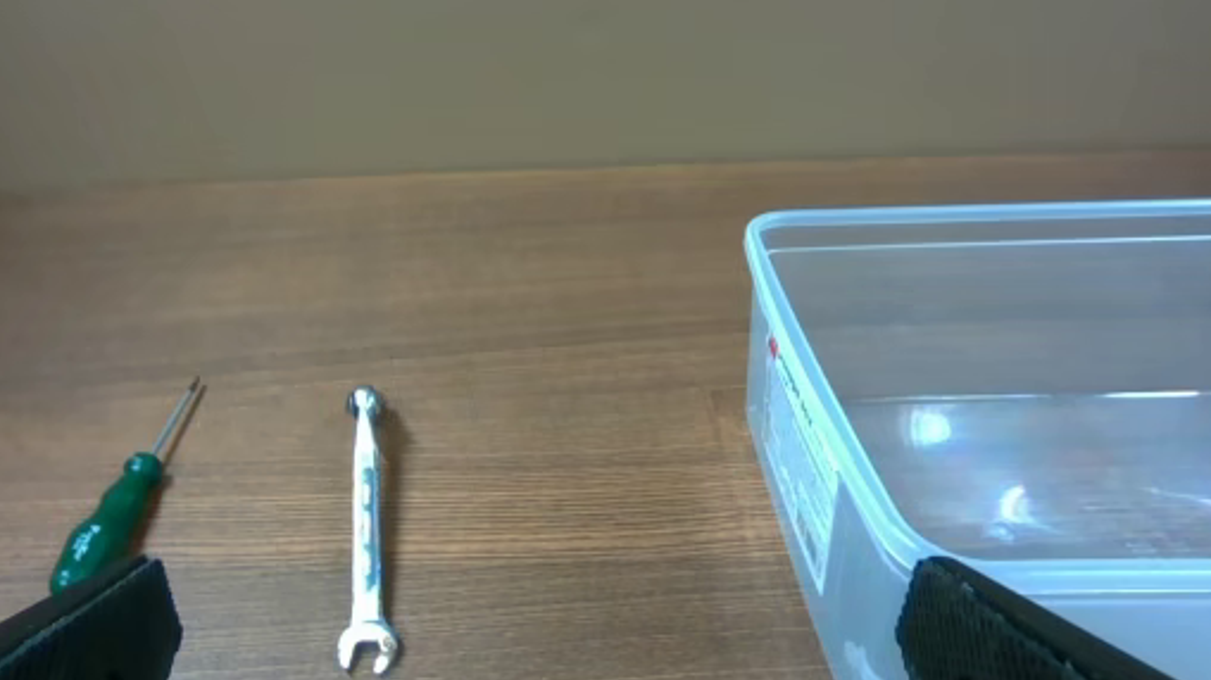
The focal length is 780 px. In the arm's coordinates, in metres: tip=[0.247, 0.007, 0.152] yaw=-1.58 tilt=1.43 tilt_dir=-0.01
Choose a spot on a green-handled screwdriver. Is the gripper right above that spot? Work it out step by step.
Green-handled screwdriver: pixel (101, 540)
Going straight down, the gripper lands: below the picture
Offset right in the picture ≈ -0.176 m
Offset up in the picture ≈ 0.138 m
Picture right, in the arm's axes = (cos(yaw), sin(yaw)) = (cos(-1.58), sin(-1.58)) = (-0.009, -1.000)
Picture up, in the arm's axes = (-sin(yaw), cos(yaw)) = (1.000, -0.009)
Move = offset right * picture right + offset up * picture up = -0.176 * (-0.009, -1.000) + 0.138 * (1.000, -0.009) = (0.140, 0.175) m
Goal = tip + move = (0.247, 0.007) + (0.140, 0.175) = (0.387, 0.182) m
Length of the move = sqrt(0.140^2 + 0.175^2) = 0.224 m
Lined up (within 0.02 m)? 0.224 >= 0.02, so no
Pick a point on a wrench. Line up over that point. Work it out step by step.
Wrench: pixel (369, 628)
Going straight down, the gripper lands: below the picture
Offset right in the picture ≈ -0.066 m
Offset up in the picture ≈ 0.103 m
Picture right, in the arm's axes = (cos(yaw), sin(yaw)) = (cos(-1.58), sin(-1.58)) = (-0.009, -1.000)
Picture up, in the arm's axes = (-sin(yaw), cos(yaw)) = (1.000, -0.009)
Move = offset right * picture right + offset up * picture up = -0.066 * (-0.009, -1.000) + 0.103 * (1.000, -0.009) = (0.104, 0.065) m
Goal = tip + move = (0.247, 0.007) + (0.104, 0.065) = (0.351, 0.072) m
Length of the move = sqrt(0.104^2 + 0.065^2) = 0.123 m
Lined up already (within 0.02 m)? 0.123 >= 0.02, so no
